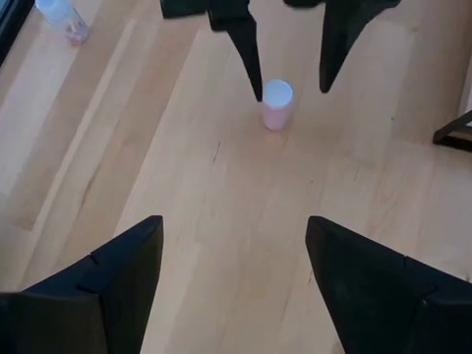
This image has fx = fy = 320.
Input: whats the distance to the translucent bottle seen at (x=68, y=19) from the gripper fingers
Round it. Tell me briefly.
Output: About 15 in from the translucent bottle seen at (x=68, y=19).
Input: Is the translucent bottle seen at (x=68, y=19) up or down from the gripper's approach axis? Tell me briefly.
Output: Move the gripper up.
